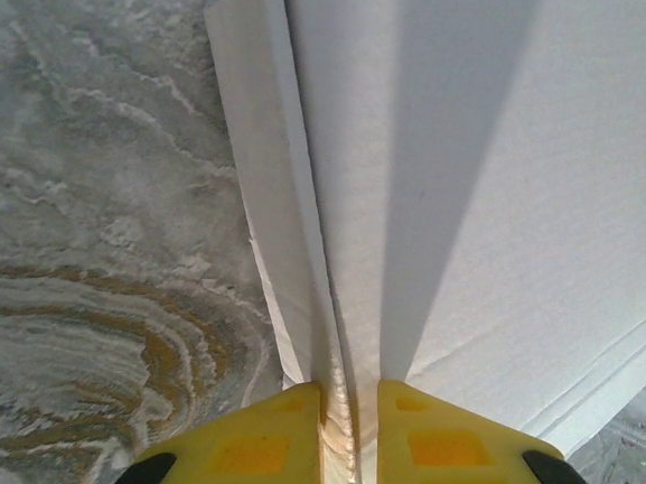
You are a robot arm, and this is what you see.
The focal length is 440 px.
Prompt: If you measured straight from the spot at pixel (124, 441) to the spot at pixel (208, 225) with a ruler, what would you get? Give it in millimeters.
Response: ~48 mm

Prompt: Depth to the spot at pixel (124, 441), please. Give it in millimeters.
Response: ~92 mm

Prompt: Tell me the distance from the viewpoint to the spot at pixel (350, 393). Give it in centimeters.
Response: ~9.3 cm

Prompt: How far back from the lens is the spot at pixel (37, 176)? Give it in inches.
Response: ~2.9 in

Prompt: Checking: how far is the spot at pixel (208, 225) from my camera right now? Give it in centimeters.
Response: ~9.3 cm

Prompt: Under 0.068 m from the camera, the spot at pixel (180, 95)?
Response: no

